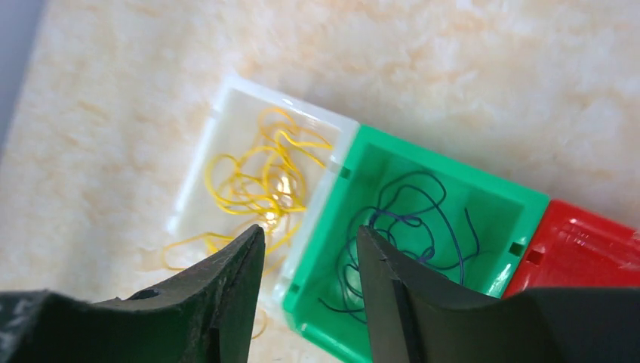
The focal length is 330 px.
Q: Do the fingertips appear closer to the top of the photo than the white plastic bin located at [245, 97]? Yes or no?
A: No.
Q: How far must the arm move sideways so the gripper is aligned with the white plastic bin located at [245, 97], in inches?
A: Left by 2.2 inches.
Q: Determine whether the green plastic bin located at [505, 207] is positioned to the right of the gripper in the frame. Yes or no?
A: Yes.
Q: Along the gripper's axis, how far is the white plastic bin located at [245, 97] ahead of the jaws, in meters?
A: 0.141 meters.
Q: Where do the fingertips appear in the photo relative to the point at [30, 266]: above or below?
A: Above.
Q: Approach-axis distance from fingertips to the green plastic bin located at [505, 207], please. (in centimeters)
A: 3.9 centimeters.
